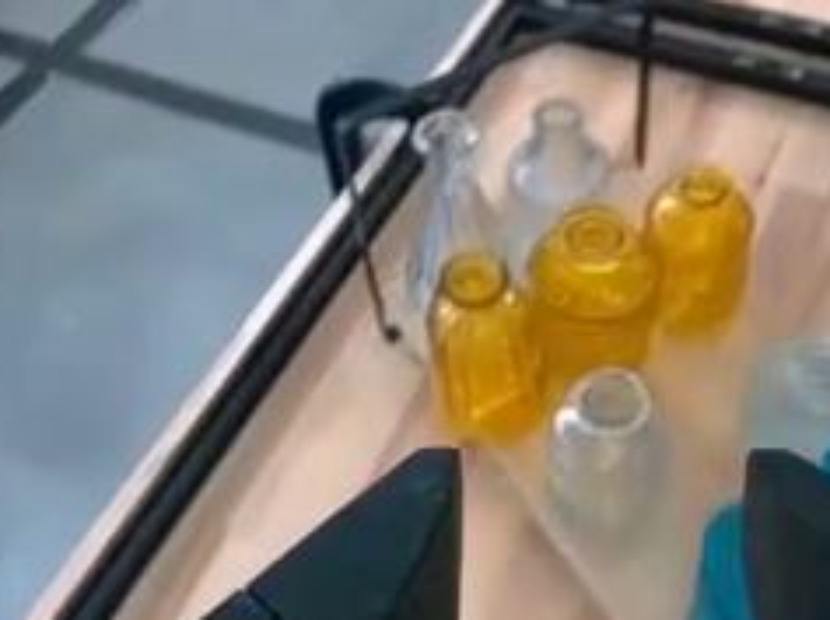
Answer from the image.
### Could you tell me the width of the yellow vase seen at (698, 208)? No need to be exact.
around 5cm

